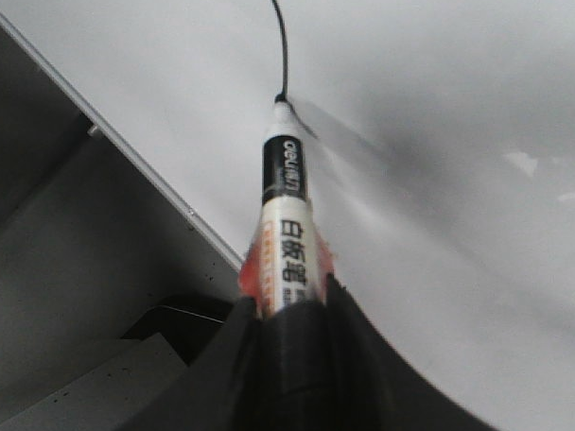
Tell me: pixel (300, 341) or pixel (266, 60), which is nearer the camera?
Pixel (300, 341).
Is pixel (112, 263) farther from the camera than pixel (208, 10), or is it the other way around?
Pixel (112, 263).
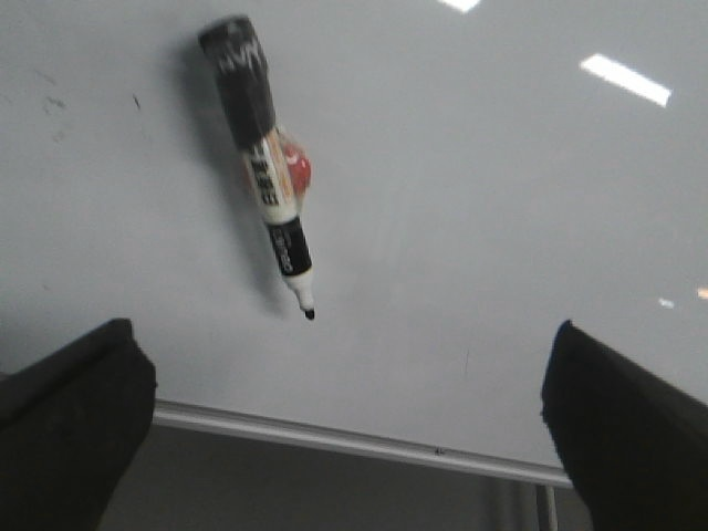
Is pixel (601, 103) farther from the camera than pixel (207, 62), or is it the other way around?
Pixel (601, 103).
